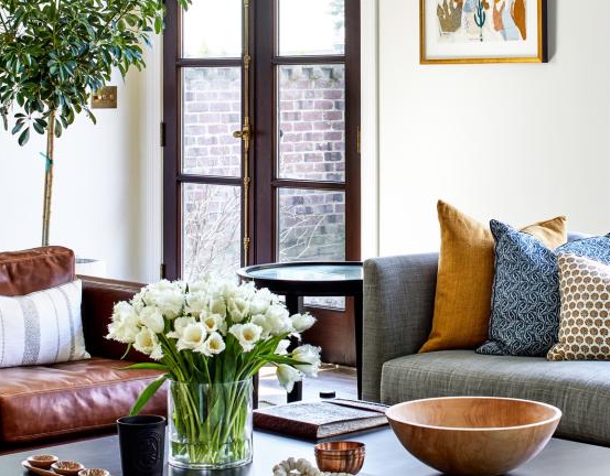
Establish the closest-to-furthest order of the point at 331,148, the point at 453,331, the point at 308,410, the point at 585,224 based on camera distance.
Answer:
the point at 308,410
the point at 453,331
the point at 585,224
the point at 331,148

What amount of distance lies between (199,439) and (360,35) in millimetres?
3814

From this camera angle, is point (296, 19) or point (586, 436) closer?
point (586, 436)

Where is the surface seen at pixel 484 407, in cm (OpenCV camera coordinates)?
(39, 36, 298)

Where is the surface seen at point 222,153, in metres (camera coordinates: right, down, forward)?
(-0.42, -0.43, 7.15)

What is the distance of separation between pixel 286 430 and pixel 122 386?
1.30 meters

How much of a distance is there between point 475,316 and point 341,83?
2.39 m

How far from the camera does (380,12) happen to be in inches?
249

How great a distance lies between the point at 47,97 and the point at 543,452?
3737 mm

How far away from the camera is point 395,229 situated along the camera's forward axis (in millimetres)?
6318

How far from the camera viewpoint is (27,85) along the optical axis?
6154mm

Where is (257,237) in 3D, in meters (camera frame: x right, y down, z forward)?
(-0.24, 0.00, 6.99)

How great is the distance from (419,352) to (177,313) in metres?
1.75

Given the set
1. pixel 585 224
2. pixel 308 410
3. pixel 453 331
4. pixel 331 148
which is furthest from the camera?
pixel 331 148

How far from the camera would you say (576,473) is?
286cm

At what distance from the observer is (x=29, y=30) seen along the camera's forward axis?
6234mm

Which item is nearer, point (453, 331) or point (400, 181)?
point (453, 331)

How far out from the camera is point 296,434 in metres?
3.24

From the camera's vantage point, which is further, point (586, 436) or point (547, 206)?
point (547, 206)

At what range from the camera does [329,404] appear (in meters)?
3.47

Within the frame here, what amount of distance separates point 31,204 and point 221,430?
423cm

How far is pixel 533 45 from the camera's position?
5.75 m

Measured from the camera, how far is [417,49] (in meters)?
6.19
